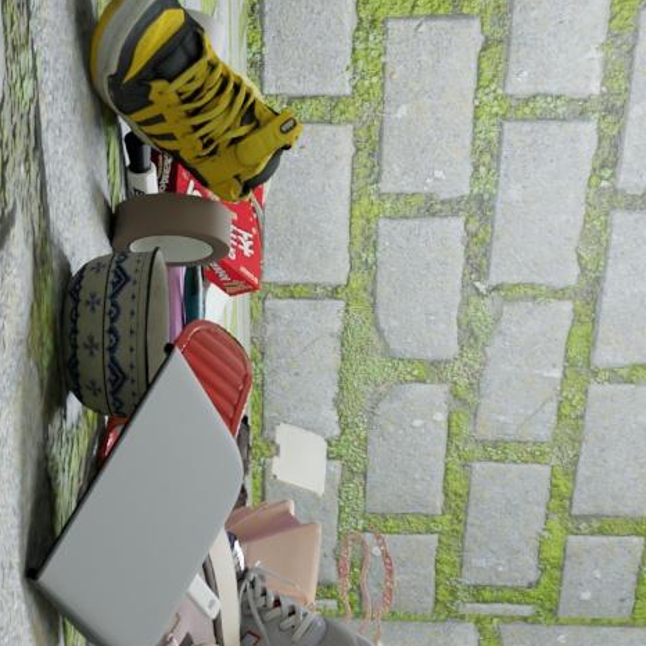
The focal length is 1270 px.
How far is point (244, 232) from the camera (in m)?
1.246
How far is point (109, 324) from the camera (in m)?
0.798
